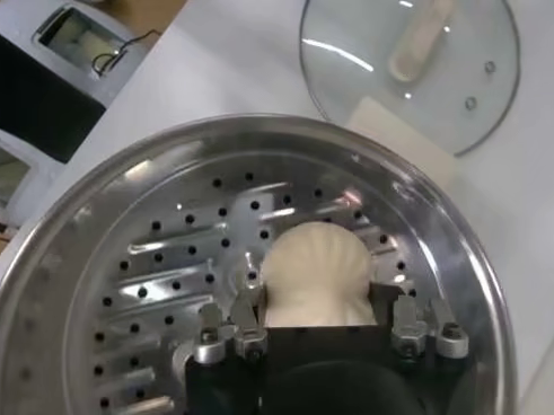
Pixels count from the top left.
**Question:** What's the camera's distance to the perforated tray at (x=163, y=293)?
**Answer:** 27.8 centimetres, roughly.

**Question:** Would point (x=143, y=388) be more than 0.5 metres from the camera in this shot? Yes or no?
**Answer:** No

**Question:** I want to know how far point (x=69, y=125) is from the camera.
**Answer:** I'd say 90.1 centimetres.

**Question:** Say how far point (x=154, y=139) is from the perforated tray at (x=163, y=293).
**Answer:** approx 11.1 centimetres

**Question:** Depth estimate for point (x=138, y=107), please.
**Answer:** Around 44.1 centimetres.

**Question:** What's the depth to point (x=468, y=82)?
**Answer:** 45.0 centimetres or so.

